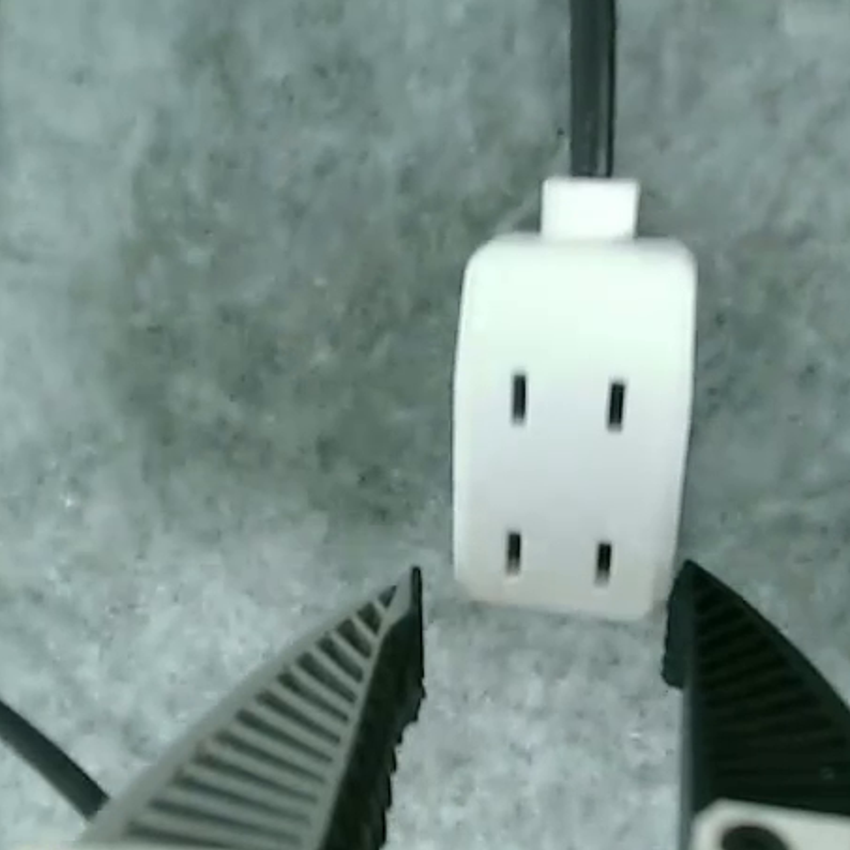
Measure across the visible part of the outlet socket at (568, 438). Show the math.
True size ≈ 5.9 cm
Edge pixels: (553, 611), (592, 181)
Apparent size = √((592 − 553)² + (611 − 181)²) = 432 px
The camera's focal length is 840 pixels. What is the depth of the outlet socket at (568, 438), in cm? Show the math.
Depth = focal length × true size / apparent size = 840 × 5.9 / 432 = 11.5 cm
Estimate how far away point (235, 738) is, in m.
0.091
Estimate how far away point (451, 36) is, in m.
0.116
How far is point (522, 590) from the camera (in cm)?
12.2
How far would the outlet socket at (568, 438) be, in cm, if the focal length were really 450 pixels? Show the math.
Depth = focal length × true size / apparent size = 450 × 5.9 / 432 = 6.1 cm
